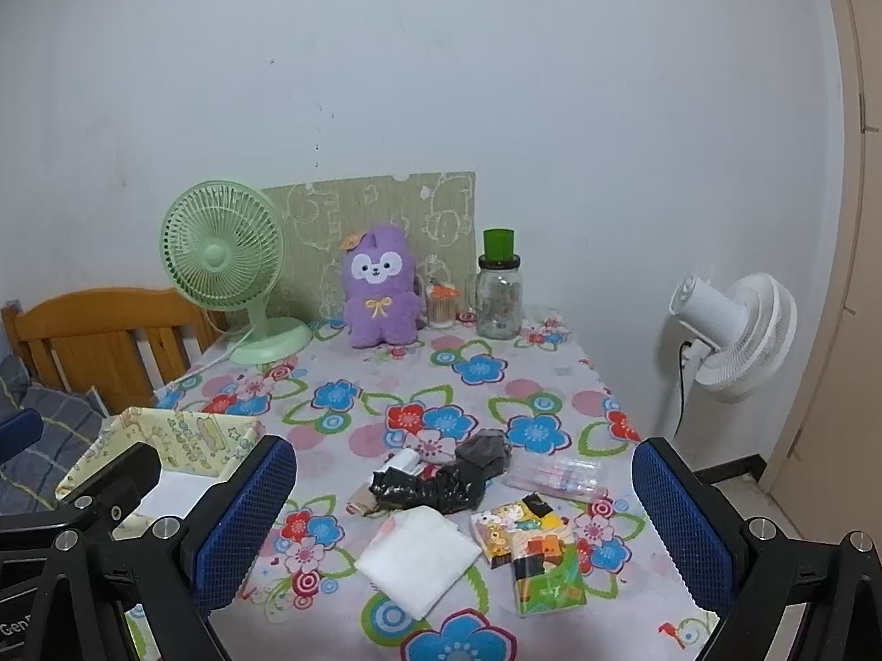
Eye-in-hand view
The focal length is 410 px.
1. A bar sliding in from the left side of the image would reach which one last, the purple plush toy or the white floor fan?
the white floor fan
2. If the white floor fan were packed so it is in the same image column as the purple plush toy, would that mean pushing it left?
yes
